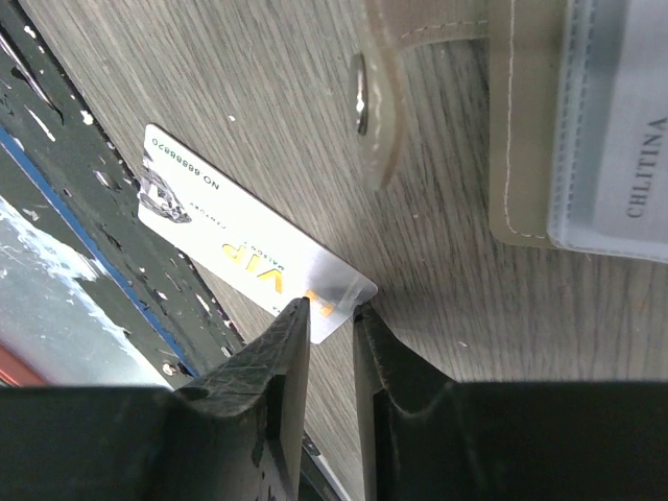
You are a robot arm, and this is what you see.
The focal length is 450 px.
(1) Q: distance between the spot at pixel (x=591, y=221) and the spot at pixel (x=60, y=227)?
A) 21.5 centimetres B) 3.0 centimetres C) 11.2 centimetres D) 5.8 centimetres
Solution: A
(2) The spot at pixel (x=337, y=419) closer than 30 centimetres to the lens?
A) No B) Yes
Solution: B
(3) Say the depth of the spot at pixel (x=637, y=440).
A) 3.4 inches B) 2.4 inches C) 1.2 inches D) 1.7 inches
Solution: C
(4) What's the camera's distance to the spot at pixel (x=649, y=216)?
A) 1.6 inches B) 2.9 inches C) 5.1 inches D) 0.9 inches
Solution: B
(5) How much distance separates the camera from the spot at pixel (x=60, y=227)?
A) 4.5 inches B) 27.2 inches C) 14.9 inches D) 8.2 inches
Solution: D
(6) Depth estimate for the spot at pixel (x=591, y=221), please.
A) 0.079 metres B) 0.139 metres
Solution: A
